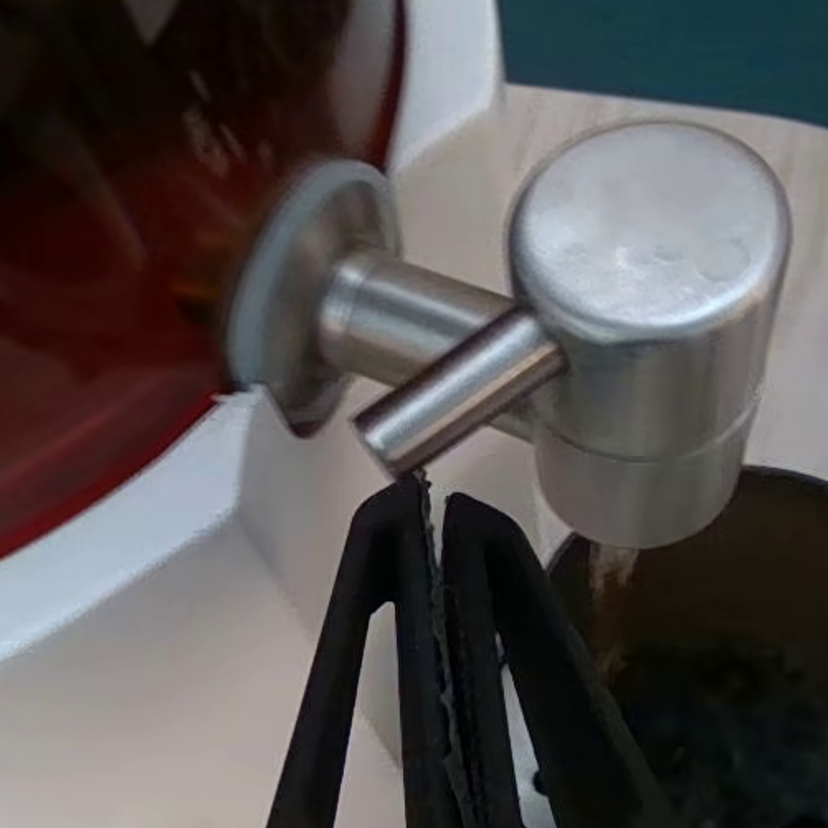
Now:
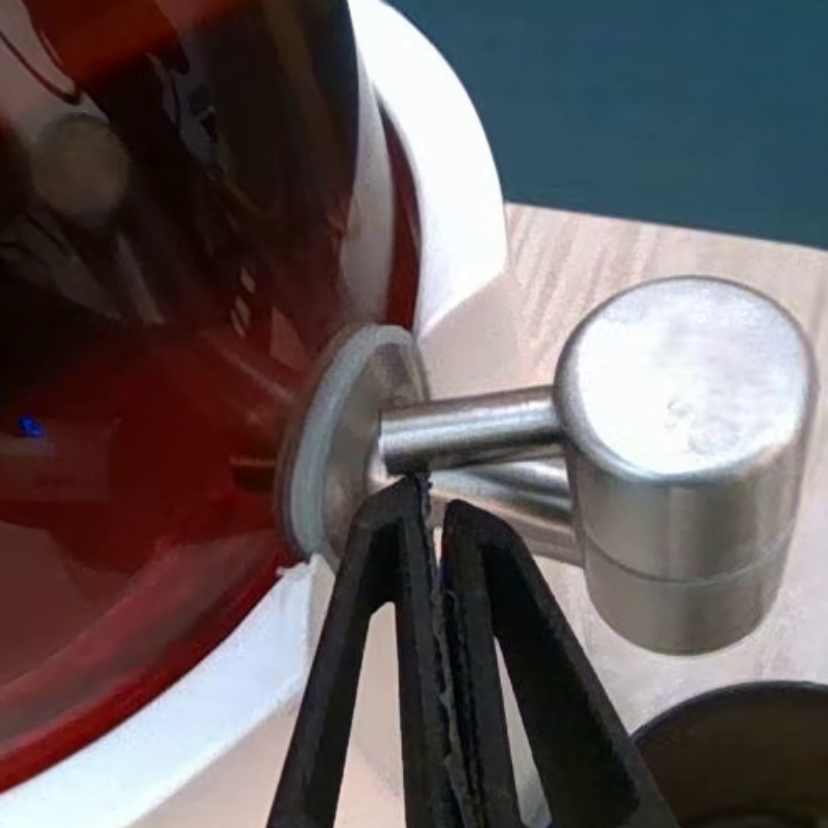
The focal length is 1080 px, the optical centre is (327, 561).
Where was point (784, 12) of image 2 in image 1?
out of view
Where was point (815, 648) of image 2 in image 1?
hidden
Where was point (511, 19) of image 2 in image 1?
out of view
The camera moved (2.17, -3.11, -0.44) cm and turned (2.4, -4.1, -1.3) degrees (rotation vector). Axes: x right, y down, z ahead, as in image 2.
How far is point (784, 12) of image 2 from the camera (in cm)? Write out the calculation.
Match in image 1: out of view, so can't triangulate
Depth ≈ 98.2 cm
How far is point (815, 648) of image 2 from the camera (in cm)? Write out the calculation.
Match in image 1: hidden, so can't triangulate
Depth ≈ 36.8 cm
